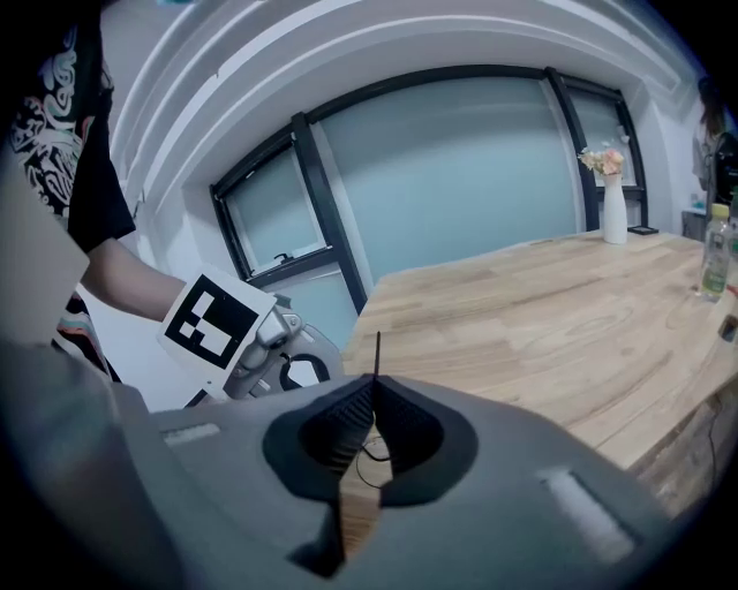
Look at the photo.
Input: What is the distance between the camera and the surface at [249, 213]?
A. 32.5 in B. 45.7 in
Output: B. 45.7 in
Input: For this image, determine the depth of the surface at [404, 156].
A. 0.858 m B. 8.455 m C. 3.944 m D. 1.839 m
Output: A. 0.858 m
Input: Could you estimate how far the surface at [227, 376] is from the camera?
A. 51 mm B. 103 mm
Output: B. 103 mm
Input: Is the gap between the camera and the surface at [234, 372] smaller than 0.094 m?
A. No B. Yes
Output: A. No
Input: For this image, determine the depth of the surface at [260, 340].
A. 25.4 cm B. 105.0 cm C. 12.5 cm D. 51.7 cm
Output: C. 12.5 cm
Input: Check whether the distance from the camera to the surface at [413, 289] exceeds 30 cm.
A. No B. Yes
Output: B. Yes
